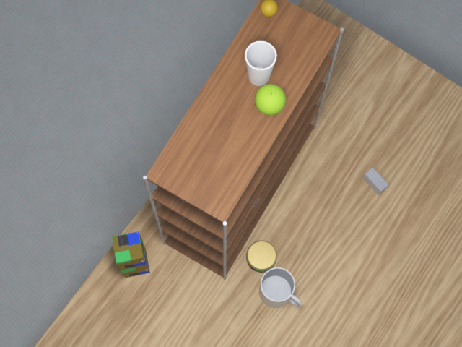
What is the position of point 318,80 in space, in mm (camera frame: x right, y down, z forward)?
(209, -221, 2101)

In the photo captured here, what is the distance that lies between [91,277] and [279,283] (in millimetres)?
521

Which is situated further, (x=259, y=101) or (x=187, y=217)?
(x=187, y=217)

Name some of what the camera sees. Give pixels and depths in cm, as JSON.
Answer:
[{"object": "can", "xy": [261, 256], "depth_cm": 242.8}, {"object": "box", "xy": [131, 254], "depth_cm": 224.9}]

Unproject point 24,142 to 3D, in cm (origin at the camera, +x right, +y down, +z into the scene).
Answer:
(-78.7, -11.7, 337.2)

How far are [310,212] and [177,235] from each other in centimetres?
41.4

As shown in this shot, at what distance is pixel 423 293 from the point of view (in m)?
2.437

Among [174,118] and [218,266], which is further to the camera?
[174,118]

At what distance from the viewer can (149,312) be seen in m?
2.416

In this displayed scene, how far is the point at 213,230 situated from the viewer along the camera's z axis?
199.2 cm

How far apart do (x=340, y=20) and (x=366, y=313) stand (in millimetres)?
885

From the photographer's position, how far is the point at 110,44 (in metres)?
3.495

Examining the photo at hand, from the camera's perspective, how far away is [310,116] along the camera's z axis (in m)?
2.408

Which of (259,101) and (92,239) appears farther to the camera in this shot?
(92,239)

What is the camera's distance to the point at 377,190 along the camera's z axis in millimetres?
2493

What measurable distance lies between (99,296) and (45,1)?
1.568m

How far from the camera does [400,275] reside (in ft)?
8.043

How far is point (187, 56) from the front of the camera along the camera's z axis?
11.426 feet
